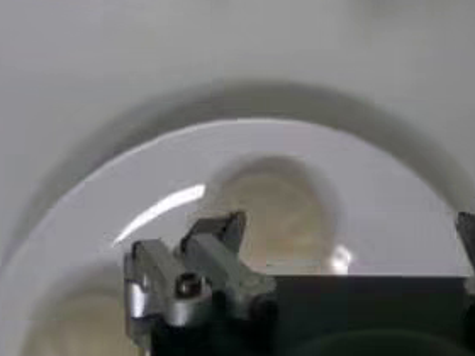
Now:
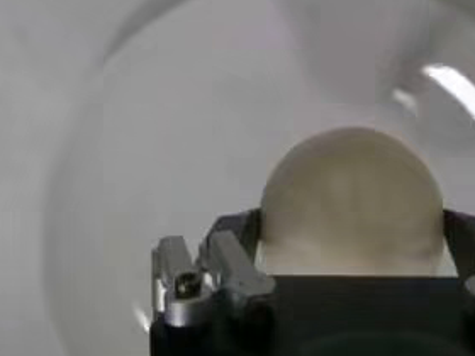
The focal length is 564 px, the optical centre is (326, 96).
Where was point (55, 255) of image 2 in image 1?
out of view
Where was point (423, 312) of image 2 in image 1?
on the gripper
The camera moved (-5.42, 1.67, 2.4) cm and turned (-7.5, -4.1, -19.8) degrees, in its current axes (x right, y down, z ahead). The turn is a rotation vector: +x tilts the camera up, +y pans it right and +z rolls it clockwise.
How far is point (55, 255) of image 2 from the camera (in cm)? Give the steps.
Same point in image 1: out of view, so can't triangulate
Depth by eye ≈ 33.4 cm
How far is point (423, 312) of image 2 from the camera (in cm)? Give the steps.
Same point in image 1: it moves with the camera, so can't triangulate
Depth by eye ≈ 15.4 cm
